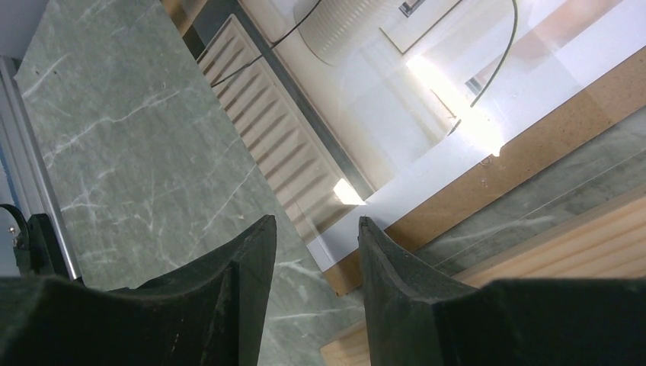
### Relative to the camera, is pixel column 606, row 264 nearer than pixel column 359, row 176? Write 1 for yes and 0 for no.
1

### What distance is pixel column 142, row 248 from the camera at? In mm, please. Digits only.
252

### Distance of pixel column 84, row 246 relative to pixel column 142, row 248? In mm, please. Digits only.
91

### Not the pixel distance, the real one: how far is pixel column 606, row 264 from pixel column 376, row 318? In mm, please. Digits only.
75

